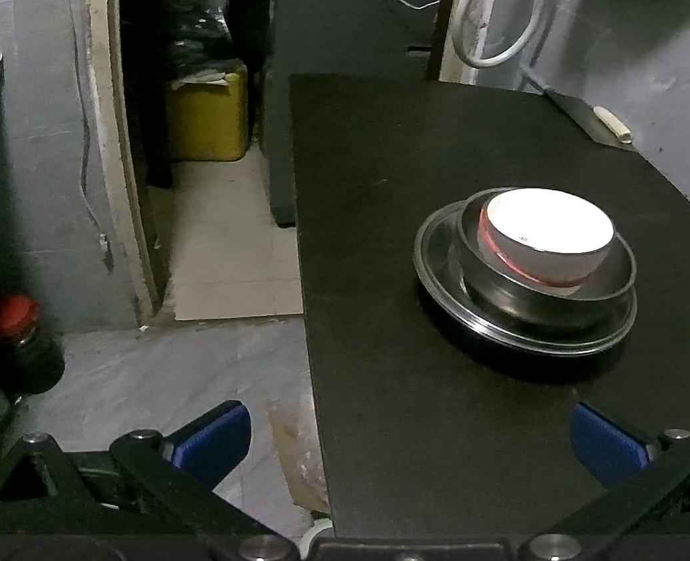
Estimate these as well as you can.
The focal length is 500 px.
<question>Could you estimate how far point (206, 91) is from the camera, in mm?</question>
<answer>About 1698 millimetres</answer>
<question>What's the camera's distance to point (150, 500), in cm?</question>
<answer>About 8.1 centimetres</answer>
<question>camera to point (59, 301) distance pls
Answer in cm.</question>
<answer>About 119.5 centimetres</answer>
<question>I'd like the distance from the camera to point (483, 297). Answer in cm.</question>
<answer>About 32.7 centimetres</answer>
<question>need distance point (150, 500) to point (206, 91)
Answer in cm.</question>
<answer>About 183.3 centimetres</answer>
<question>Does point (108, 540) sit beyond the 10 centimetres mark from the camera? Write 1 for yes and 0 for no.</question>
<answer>0</answer>
